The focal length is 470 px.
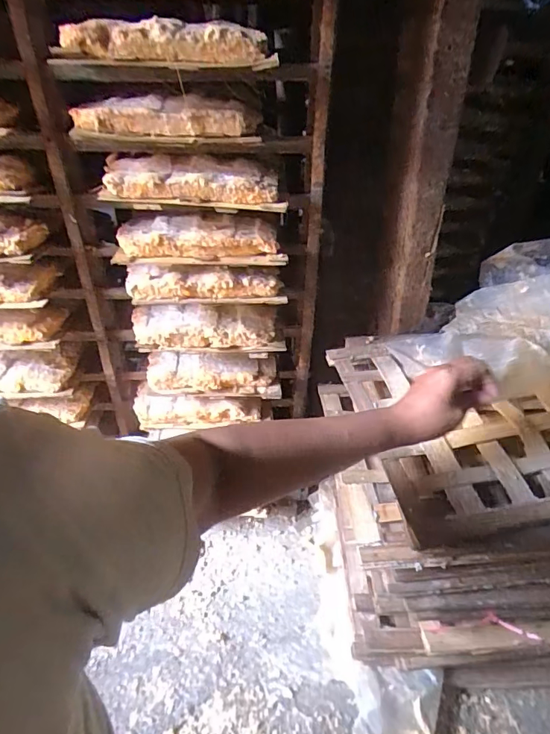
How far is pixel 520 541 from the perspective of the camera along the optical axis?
0.51 m

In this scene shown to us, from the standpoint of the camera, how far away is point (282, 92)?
23.04 inches

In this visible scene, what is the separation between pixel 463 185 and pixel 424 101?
840 millimetres

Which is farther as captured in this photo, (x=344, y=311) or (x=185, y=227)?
(x=344, y=311)

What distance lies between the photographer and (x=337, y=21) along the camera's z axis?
530 millimetres

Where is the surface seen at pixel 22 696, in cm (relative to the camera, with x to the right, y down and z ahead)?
(-9.5, 12.4, 17.5)

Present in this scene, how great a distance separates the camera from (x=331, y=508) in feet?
3.18

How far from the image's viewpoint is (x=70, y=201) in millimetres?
632

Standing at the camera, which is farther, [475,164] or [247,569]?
[475,164]

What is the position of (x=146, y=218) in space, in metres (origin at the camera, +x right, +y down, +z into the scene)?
(-0.191, -0.221, 0.691)

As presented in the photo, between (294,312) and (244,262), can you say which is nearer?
(244,262)

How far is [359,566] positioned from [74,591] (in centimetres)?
68.0

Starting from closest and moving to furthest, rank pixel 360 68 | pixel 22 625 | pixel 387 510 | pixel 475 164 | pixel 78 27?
pixel 22 625 < pixel 78 27 < pixel 360 68 < pixel 387 510 < pixel 475 164

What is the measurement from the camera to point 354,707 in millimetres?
744

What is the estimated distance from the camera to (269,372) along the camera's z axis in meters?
0.80

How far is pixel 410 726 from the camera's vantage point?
722mm

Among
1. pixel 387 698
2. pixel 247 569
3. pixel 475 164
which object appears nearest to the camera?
pixel 387 698

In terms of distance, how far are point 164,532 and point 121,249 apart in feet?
1.49

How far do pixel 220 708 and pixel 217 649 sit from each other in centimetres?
8.8

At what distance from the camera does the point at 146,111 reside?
1.794 feet

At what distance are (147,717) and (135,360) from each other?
1.879ft

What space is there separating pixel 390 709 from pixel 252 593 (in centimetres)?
30.2

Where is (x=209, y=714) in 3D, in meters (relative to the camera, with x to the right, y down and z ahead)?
(-0.105, 0.554, 0.745)
